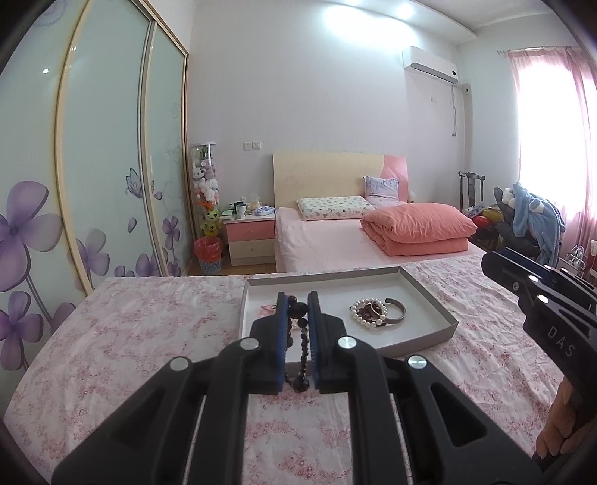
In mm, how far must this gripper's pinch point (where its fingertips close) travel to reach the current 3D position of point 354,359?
65

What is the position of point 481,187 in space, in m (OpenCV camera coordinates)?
(2.184, -0.668, 2.013)

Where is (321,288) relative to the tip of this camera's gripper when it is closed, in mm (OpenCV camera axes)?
(45, 53, 303)

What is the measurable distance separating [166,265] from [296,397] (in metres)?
1.651

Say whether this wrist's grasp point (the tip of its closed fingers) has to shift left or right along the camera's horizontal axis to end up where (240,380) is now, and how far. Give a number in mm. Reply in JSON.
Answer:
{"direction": "left", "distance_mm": 17}

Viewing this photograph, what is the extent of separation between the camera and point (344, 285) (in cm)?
44.1

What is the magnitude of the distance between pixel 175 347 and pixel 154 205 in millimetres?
1429

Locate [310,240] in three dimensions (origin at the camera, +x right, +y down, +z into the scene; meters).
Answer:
(0.084, -0.019, 1.490)

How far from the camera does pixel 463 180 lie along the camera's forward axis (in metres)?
2.084

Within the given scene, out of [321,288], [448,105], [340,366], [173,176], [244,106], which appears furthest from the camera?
[448,105]

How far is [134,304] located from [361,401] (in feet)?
1.586

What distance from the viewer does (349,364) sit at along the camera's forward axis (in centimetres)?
6.9

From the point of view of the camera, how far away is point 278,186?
7.066ft

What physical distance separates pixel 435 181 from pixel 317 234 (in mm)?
1959

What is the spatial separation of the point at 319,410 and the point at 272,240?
6.121ft

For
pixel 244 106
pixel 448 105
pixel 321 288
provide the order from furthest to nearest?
pixel 448 105, pixel 244 106, pixel 321 288

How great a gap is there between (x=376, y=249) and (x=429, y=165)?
180.0 cm

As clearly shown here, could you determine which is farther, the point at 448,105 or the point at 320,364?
the point at 448,105

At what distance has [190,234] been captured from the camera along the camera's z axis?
2.135 metres

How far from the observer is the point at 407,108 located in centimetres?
208.0

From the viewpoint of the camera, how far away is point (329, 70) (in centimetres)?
185.4

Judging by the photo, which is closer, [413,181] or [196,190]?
[196,190]

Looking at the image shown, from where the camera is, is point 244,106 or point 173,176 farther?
point 244,106

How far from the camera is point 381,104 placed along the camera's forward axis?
2.043 metres

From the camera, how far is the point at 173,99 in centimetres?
151.9

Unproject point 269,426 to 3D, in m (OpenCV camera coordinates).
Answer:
(-0.030, 0.195, 0.186)

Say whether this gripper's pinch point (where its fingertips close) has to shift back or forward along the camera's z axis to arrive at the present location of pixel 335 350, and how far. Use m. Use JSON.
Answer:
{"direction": "back", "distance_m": 0.056}
